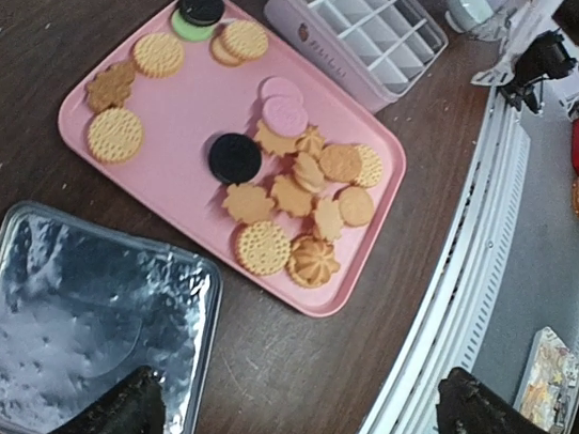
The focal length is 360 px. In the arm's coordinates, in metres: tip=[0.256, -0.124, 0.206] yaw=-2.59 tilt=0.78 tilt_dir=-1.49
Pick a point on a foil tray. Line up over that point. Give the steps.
Foil tray: at (85, 301)
Spot straight below the gripper: (199, 327)
Offset right in the picture ≈ -0.092 m
Offset up in the picture ≈ 0.014 m
Picture right, in the arm's axes = (cos(yaw), sin(yaw)) = (cos(-2.59), sin(-2.59)) = (-0.852, -0.524)
Picture up, in the arm's axes = (-sin(yaw), cos(yaw)) = (0.524, -0.852)
Move = offset right * picture right + offset up * picture up = -0.092 * (-0.852, -0.524) + 0.014 * (0.524, -0.852) = (0.086, 0.036) m
Goal = tip + move = (0.256, -0.124) + (0.086, 0.036) = (0.342, -0.088) m
Distance to move = sqrt(0.086^2 + 0.036^2) = 0.093 m
Lined up already (within 0.02 m)? 0.093 >= 0.02, so no
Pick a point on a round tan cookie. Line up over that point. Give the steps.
Round tan cookie: at (115, 130)
Spot straight below the gripper: (199, 327)
Offset right in the picture ≈ -0.083 m
Offset up in the picture ≈ 0.152 m
Picture right, in the arm's axes = (cos(yaw), sin(yaw)) = (cos(-2.59), sin(-2.59)) = (-0.852, -0.524)
Picture up, in the arm's axes = (-sin(yaw), cos(yaw)) = (0.524, -0.852)
Move = offset right * picture right + offset up * picture up = -0.083 * (-0.852, -0.524) + 0.152 * (0.524, -0.852) = (0.150, -0.086) m
Goal = tip + move = (0.256, -0.124) + (0.150, -0.086) = (0.406, -0.210) m
Distance to move = sqrt(0.150^2 + (-0.086)^2) = 0.173 m
Lined up already (within 0.02 m)? 0.173 >= 0.02, so no
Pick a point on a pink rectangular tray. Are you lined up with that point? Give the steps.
Pink rectangular tray: at (185, 109)
Spot straight below the gripper: (199, 327)
Offset right in the picture ≈ -0.026 m
Offset up in the picture ≈ 0.186 m
Picture right, in the arm's axes = (cos(yaw), sin(yaw)) = (cos(-2.59), sin(-2.59)) = (-0.852, -0.524)
Picture up, in the arm's axes = (-sin(yaw), cos(yaw)) = (0.524, -0.852)
Move = offset right * picture right + offset up * picture up = -0.026 * (-0.852, -0.524) + 0.186 * (0.524, -0.852) = (0.120, -0.145) m
Goal = tip + move = (0.256, -0.124) + (0.120, -0.145) = (0.376, -0.269) m
Distance to move = sqrt(0.120^2 + (-0.145)^2) = 0.188 m
Lined up (within 0.02 m)? 0.188 >= 0.02, so no
